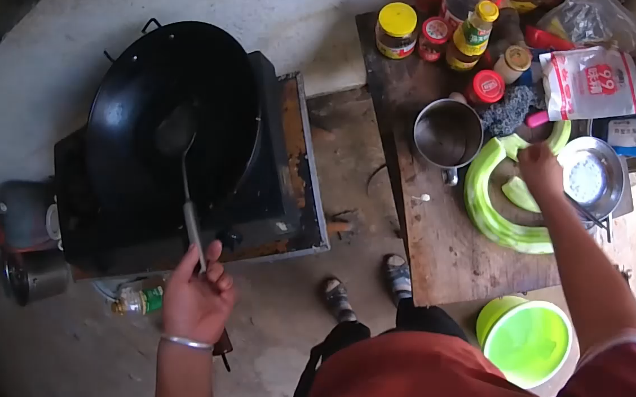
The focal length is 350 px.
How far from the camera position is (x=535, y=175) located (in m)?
0.450

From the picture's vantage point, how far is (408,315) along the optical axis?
92.5 centimetres

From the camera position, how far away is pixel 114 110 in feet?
1.889

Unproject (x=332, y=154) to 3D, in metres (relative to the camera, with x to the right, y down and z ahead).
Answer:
(0.055, -0.166, 1.301)

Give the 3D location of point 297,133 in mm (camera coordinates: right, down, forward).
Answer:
(-45, -136, 727)

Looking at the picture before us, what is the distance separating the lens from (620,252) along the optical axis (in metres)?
1.082

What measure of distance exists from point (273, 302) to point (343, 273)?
12.01 inches

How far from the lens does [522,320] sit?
982 millimetres

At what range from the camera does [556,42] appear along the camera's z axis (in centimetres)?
56.3

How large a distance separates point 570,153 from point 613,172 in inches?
5.15

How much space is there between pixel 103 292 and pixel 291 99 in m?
1.192

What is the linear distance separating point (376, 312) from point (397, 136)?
0.823 metres

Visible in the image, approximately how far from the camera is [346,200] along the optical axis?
1.299m

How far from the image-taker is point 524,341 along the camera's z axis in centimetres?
101.8

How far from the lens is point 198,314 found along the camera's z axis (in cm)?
35.7

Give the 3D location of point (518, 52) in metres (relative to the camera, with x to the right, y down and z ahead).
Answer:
(0.371, -0.285, 0.537)

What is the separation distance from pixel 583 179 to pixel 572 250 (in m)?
0.367
